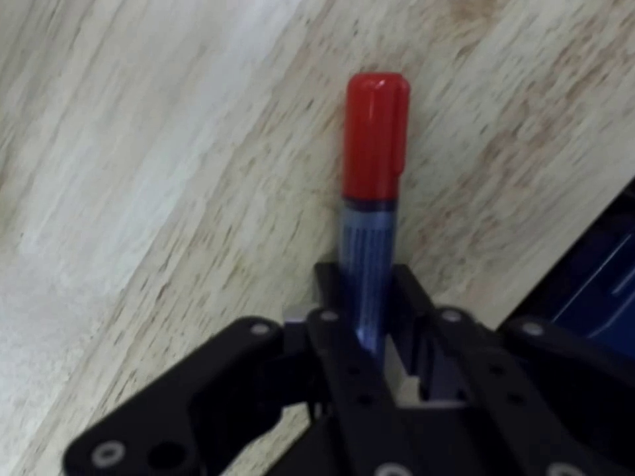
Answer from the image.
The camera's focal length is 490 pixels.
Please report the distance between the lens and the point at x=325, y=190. about 164 millimeters
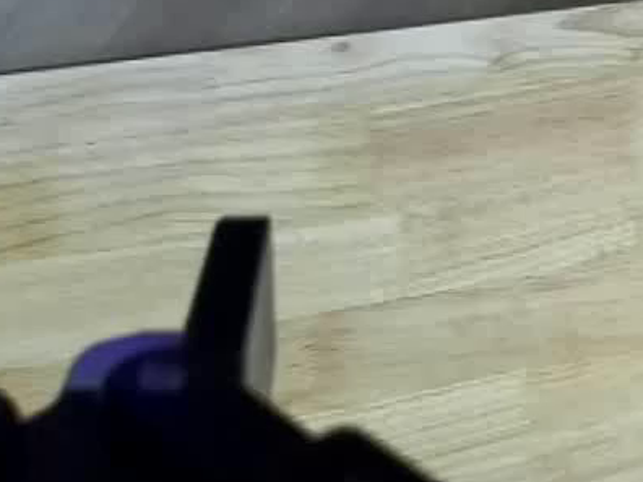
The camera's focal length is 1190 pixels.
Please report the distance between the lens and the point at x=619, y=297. about 649 millimeters
